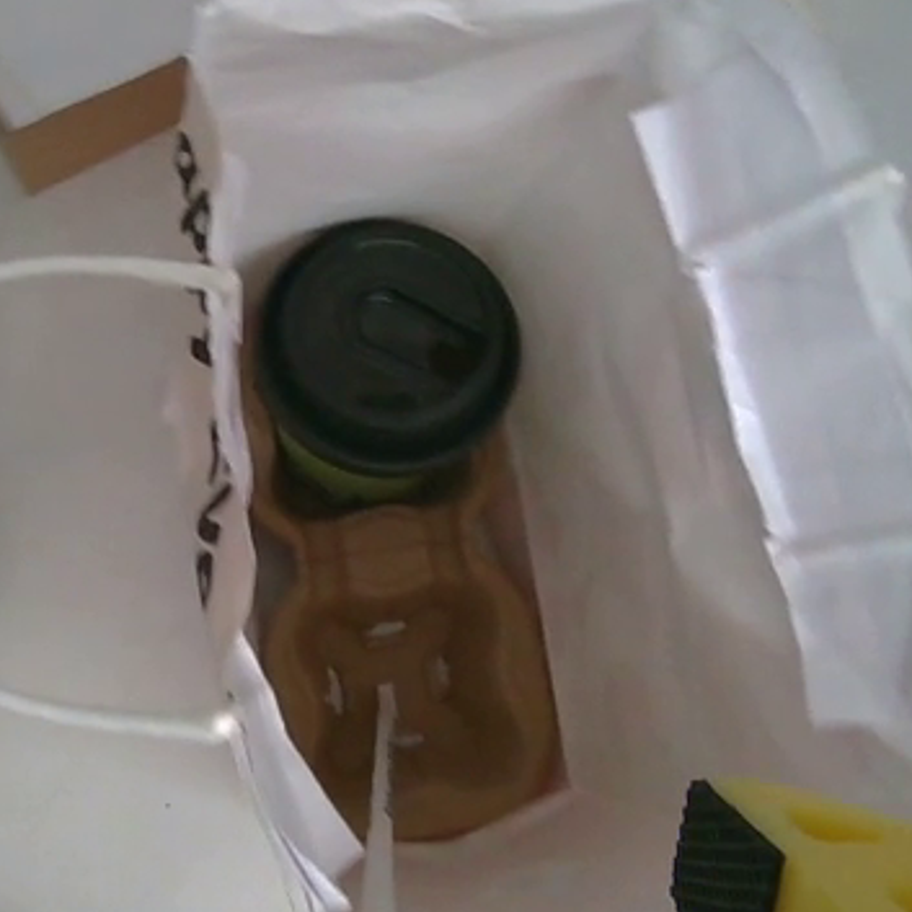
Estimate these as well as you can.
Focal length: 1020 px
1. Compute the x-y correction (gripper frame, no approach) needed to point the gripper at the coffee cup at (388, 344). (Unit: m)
Right: 0.023 metres, down: 0.038 metres.
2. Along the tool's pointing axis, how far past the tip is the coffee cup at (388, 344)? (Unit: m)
Approx. 0.238 metres.
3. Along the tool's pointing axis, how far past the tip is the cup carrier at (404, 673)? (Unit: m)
Approx. 0.269 metres.
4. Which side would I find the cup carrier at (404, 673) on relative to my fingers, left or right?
Right.
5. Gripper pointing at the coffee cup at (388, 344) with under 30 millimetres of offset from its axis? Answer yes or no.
No.
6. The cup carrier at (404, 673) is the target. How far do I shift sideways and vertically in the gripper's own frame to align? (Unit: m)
Right: 0.037 metres, down: 0.192 metres.
